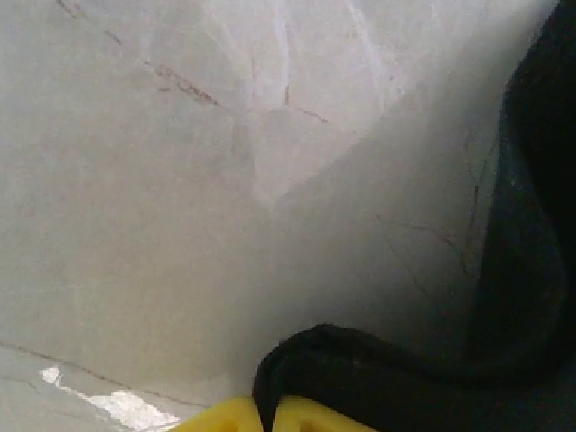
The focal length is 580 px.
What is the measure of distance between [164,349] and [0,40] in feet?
0.17

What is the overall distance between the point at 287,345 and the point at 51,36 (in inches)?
2.41

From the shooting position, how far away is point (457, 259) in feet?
0.35

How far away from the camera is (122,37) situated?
0.254 feet

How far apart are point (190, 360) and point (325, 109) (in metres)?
0.05

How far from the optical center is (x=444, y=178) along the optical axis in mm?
101

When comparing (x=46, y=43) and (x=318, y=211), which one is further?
(x=318, y=211)

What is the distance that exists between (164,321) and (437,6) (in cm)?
6.5

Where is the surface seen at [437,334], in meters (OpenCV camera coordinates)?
(0.028, 0.023, 0.112)

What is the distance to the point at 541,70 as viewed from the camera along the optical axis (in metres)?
0.10

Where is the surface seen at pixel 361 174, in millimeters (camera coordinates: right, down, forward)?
(12, -7, 95)

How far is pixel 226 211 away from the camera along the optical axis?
9.0 centimetres

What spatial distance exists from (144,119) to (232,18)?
0.062 ft

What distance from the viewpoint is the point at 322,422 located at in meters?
0.08

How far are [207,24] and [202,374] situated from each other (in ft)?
0.19

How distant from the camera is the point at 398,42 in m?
0.09

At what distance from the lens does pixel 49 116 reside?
0.08m

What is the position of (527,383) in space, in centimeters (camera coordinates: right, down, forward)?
(4.2, 2.9, 10.3)

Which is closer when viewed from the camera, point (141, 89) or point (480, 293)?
point (141, 89)

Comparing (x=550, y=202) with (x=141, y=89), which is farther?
(x=550, y=202)

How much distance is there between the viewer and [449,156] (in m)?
0.10
